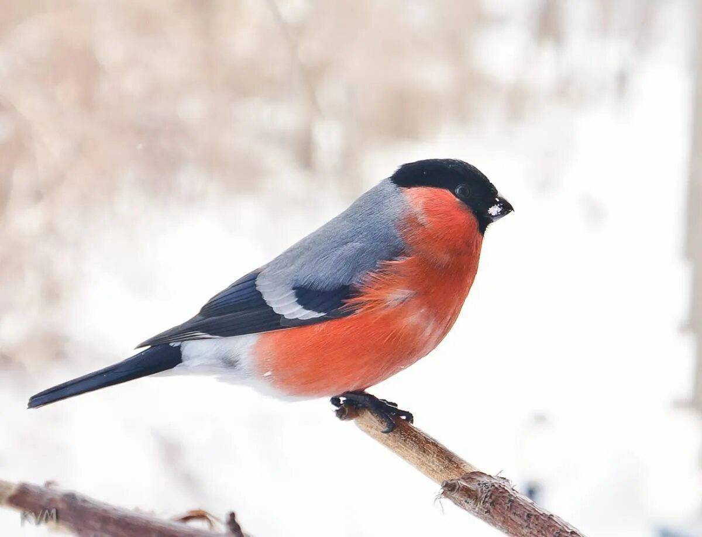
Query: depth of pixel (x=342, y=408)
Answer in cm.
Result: 35.9 centimeters.
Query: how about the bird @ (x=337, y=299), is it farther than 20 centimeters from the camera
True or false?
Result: True.
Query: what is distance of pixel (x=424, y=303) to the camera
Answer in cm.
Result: 32.9 centimeters.
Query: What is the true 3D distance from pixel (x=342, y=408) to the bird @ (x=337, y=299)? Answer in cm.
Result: 4.2 centimeters.
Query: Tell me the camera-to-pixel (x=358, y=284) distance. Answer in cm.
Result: 33.3 centimeters.
